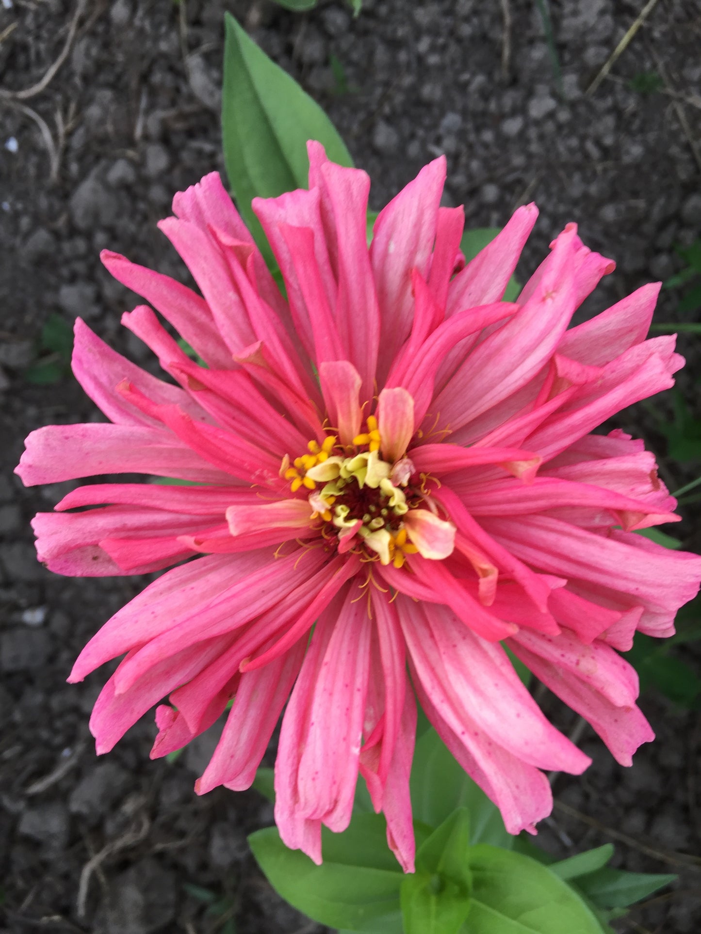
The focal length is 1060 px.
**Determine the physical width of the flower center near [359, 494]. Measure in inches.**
About 0.9 inches.

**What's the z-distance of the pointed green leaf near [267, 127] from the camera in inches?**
About 7.7 inches.

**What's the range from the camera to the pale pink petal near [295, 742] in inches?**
About 6.0 inches.

